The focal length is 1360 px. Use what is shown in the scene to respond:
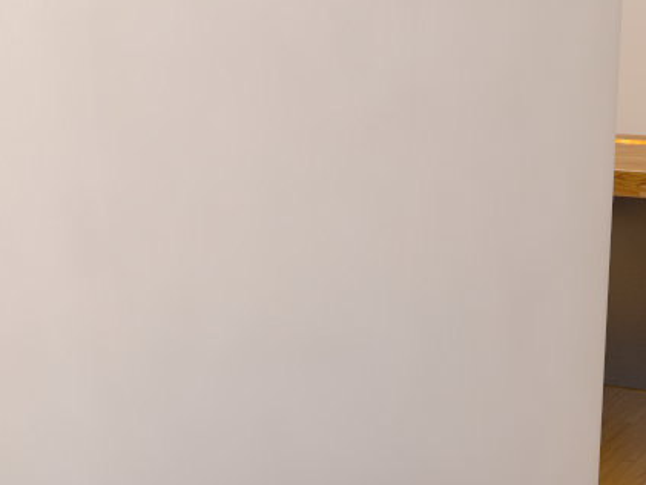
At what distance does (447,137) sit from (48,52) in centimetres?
18

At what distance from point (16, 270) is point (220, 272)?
102 mm

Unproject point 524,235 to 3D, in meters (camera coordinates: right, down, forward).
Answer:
(0.10, 0.00, 0.68)

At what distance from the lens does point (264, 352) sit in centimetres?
64

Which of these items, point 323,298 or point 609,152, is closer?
point 323,298

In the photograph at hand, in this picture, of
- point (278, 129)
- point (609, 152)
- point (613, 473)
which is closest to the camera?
point (278, 129)

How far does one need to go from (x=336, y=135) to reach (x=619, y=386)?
9.10ft

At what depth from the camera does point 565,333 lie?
28.5 inches

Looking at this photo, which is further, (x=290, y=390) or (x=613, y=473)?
(x=613, y=473)

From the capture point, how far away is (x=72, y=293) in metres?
0.65

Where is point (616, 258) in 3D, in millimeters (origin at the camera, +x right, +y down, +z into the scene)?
(702, 37, 3229)

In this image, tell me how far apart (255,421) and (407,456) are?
0.08 m

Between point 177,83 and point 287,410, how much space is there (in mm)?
159

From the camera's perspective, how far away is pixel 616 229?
3.22 m

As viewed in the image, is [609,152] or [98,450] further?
[609,152]

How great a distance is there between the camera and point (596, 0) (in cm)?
71

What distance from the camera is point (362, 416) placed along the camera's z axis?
65cm

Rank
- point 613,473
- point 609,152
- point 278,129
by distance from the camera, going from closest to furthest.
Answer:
point 278,129, point 609,152, point 613,473

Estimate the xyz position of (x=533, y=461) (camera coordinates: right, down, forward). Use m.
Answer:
(0.11, 0.12, 0.71)

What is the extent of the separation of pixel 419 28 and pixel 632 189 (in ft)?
6.18

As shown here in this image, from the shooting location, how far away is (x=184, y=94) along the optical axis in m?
0.62

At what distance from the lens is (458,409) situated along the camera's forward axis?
26.6 inches

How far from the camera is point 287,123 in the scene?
0.62 metres
